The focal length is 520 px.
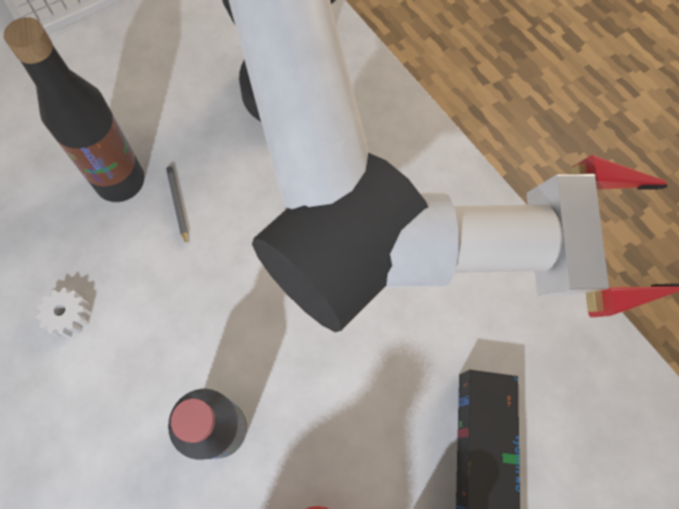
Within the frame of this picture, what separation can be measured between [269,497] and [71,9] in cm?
64.8

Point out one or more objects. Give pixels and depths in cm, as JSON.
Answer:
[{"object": "bottle", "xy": [206, 425], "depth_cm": 37.2}, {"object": "pen", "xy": [177, 203], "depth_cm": 58.0}, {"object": "gear", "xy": [63, 313], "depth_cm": 53.3}]

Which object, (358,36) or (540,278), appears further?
(358,36)

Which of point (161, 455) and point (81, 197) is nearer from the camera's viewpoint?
point (161, 455)

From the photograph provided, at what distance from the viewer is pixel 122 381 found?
1.691ft

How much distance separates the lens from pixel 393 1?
1.61m

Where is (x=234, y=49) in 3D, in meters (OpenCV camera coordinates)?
(-0.137, -0.268, 0.674)

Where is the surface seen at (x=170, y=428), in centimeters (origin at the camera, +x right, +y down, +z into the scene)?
(-13.5, 13.9, 40.4)

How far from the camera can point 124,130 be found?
0.62 meters

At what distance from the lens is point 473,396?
502 mm

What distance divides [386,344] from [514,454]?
0.504 ft

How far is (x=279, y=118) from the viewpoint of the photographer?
0.33 meters

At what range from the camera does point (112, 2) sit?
2.237 ft

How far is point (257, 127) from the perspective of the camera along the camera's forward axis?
634mm

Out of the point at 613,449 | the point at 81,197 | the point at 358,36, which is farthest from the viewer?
the point at 358,36

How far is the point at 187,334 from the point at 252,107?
0.912ft

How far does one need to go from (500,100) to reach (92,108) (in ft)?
4.19

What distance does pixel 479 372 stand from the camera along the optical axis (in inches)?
20.12
